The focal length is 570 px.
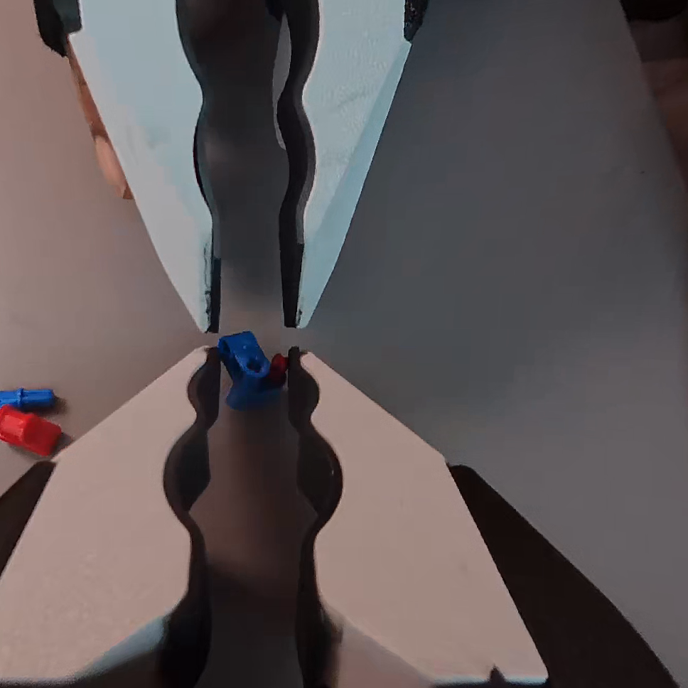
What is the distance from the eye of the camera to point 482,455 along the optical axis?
0.527ft

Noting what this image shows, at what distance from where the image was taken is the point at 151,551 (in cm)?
7.3

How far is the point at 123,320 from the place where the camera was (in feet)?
0.520

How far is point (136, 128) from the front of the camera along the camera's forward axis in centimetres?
11.4

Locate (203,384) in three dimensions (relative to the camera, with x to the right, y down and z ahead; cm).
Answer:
(-3.1, 0.9, 11.7)

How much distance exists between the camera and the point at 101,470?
0.086m

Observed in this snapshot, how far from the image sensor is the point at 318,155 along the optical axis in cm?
12.8

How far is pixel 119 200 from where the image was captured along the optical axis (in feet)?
0.574

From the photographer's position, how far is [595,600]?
0.247ft

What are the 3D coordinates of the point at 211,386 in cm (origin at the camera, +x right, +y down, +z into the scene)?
(-3.1, 1.0, 12.4)

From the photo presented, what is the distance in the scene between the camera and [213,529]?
13.9 cm
